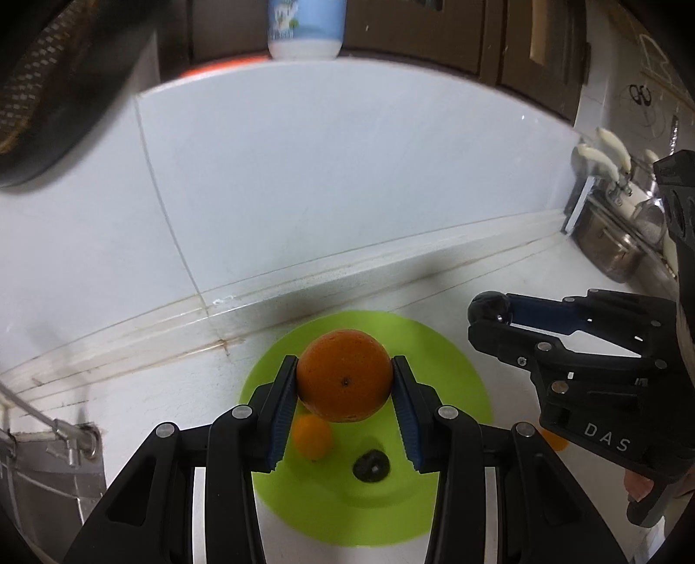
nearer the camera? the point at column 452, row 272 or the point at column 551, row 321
The nearer one is the point at column 551, row 321.
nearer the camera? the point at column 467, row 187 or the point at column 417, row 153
The nearer one is the point at column 417, row 153.
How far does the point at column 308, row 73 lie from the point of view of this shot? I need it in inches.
The point at column 308, row 73 sits about 5.3 inches away.
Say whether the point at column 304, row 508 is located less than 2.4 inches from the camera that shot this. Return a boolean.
False
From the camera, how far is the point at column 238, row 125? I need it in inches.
That's 5.6 inches.
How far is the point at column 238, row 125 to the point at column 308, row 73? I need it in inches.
I'd say 2.4 inches.
